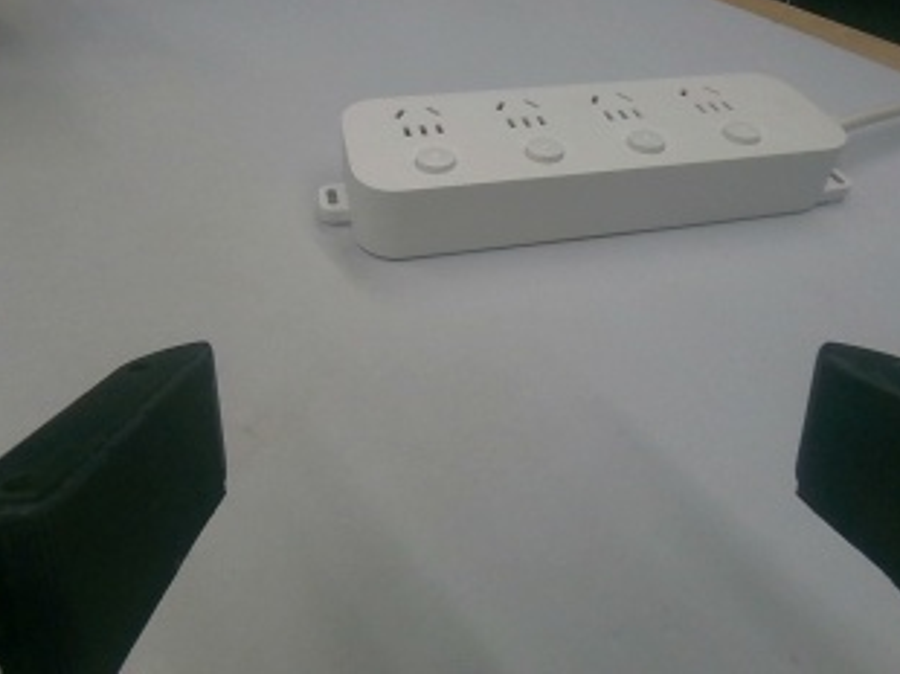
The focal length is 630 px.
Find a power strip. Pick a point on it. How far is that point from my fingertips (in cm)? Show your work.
Where the fingertips would meet: pixel (487, 361), depth: about 11.2 cm
Power strip: pixel (495, 169), depth: about 22.6 cm
Forward = object depth - fingertip depth = 22.6 - 11.2 = 11.4 cm
Right of the fingertips: about 1.2 cm
Down from the fingertips: about -6.2 cm
Straight-line distance = sqrt(forward^2 + right^2 + down^2) = sqrt(11.4^2 + 1.2^2 + (-6.2)^2) = 13.0 cm
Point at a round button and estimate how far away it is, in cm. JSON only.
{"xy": [436, 158], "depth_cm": 22.8}
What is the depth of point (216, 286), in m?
0.225
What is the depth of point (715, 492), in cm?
17.7
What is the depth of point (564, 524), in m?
0.168
